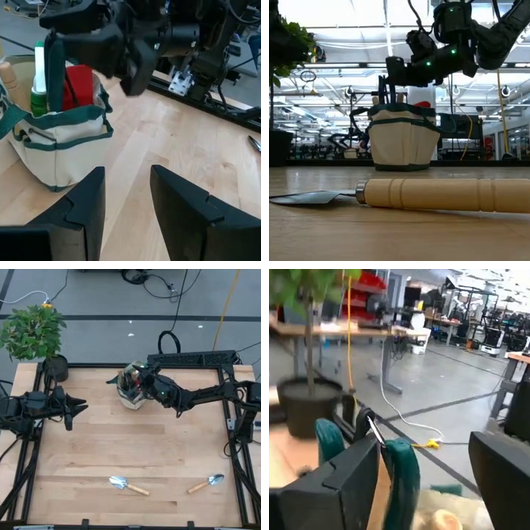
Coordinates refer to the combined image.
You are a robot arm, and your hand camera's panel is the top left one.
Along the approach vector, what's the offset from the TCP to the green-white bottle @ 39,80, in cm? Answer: 20.1 centimeters.
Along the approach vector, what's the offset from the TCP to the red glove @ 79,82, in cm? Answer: 23.8 centimeters.
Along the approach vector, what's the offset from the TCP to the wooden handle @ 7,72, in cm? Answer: 18.6 centimeters.
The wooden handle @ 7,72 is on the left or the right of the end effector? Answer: Left.
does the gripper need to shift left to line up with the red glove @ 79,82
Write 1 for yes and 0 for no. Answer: 1
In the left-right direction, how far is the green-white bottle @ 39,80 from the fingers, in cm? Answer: Left by 9.2 centimeters.
